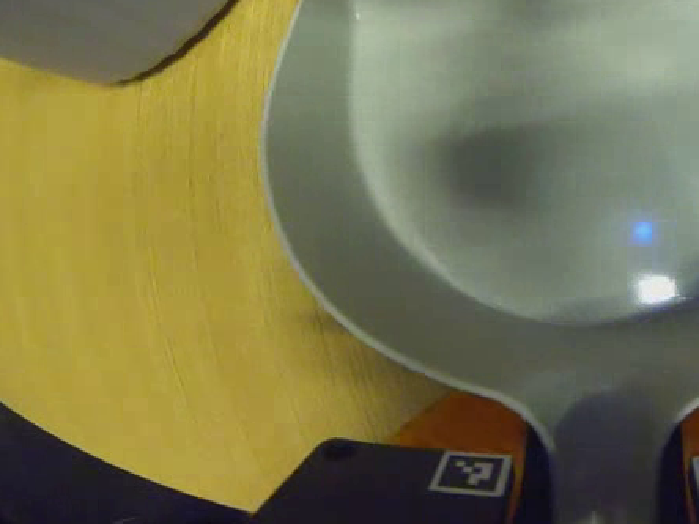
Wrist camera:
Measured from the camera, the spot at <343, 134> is 16.3 cm away.
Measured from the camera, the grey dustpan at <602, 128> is 13.0 cm away.
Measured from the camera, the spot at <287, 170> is 15.0 cm away.
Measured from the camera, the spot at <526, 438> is 9.9 cm away.
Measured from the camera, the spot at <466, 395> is 12.2 cm away.
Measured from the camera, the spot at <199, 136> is 22.0 cm away.
